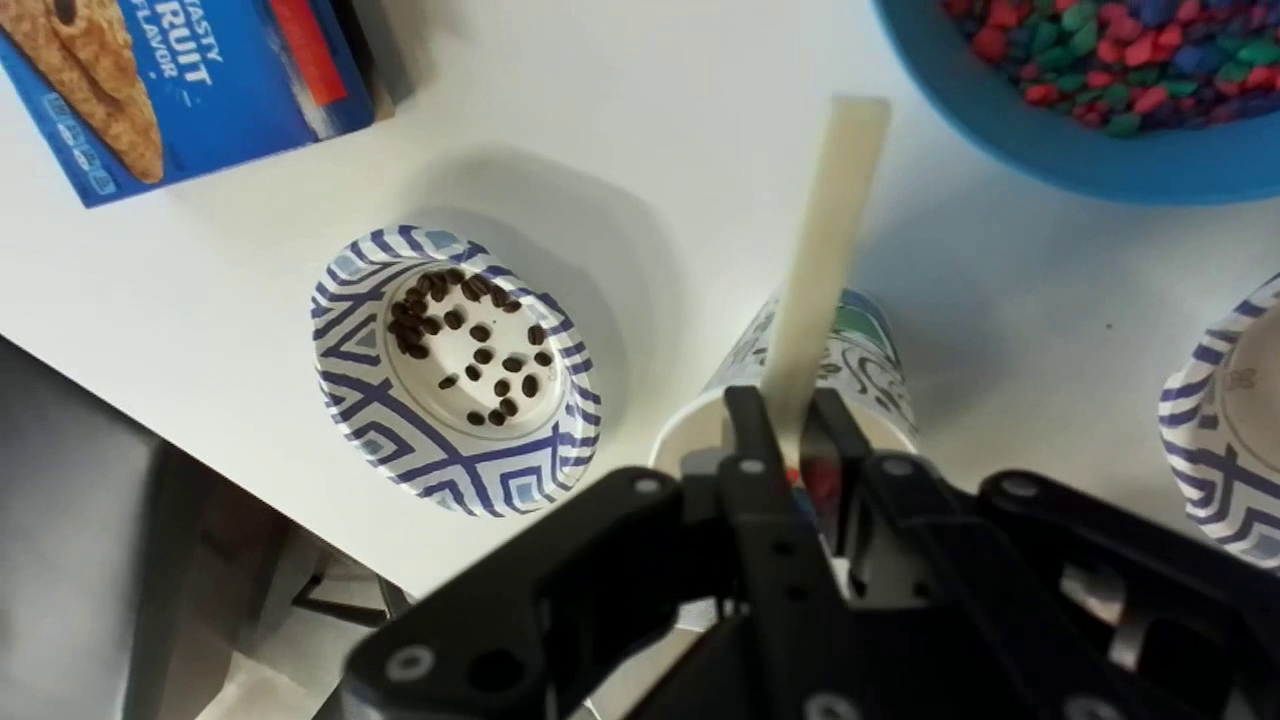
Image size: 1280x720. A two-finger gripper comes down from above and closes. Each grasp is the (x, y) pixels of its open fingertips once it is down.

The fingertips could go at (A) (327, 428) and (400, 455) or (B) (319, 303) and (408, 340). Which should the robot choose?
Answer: B

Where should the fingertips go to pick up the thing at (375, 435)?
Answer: [[532, 416], [594, 475]]

